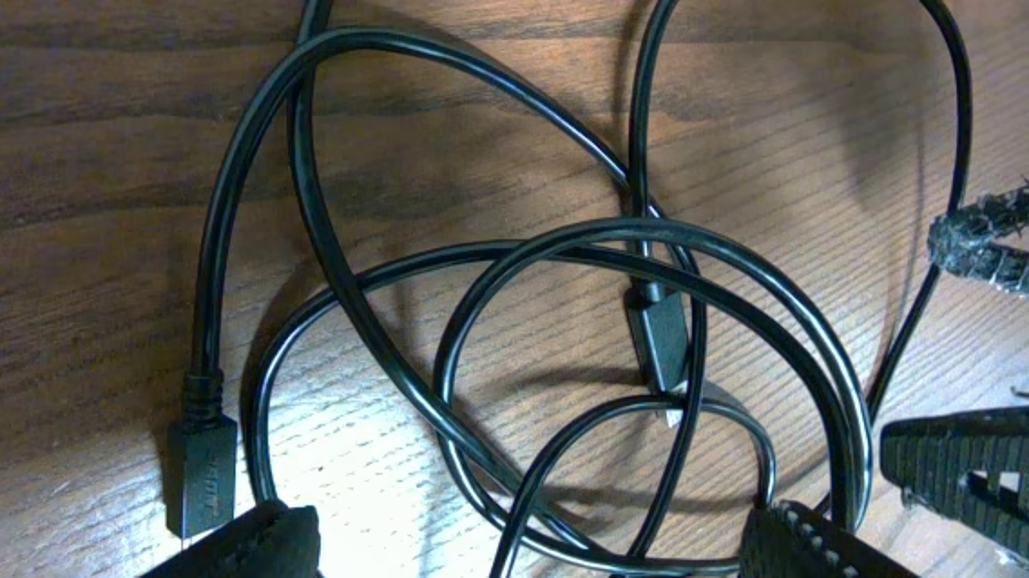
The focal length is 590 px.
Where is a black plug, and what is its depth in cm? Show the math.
Position in the image: (201, 437)
Opposite edges: (167, 454), (236, 454)
Size in pixels = 236 - 167 = 69 px
True size ≈ 1.3 cm
Depth = focal length · true size / size in pixels = 590 · 1.3 / 69 = 11.1 cm
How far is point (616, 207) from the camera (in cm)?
15.6
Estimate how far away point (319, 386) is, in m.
0.123
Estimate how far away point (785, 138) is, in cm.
18.6
